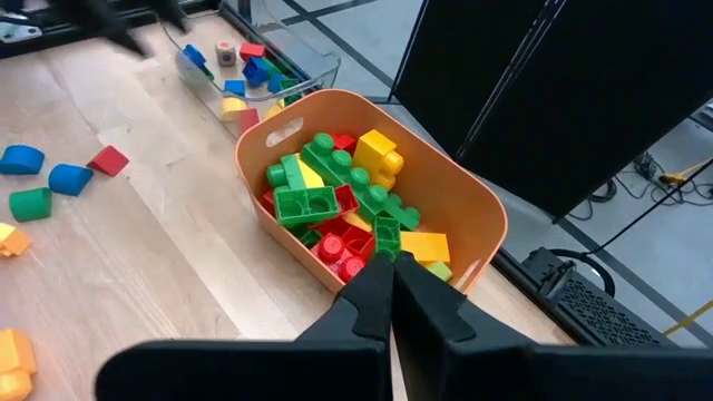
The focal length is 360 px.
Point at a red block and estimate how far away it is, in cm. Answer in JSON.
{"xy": [109, 162], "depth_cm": 45.7}
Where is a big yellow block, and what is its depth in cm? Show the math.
Pixel: (377, 157)
Edge pixels: (356, 143), (396, 173)
Span in pixels = √((396 − 356)² + (173 − 143)²) = 50 px
Real span ≈ 6.1 cm
Distance from the camera = focal length × real span / span in pixels = 360 × 6.1 / 50 = 43.9 cm
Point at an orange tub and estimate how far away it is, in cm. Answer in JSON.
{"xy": [459, 205], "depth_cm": 42.9}
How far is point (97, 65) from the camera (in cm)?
56.4
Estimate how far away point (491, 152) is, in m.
1.58
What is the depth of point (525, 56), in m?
1.25
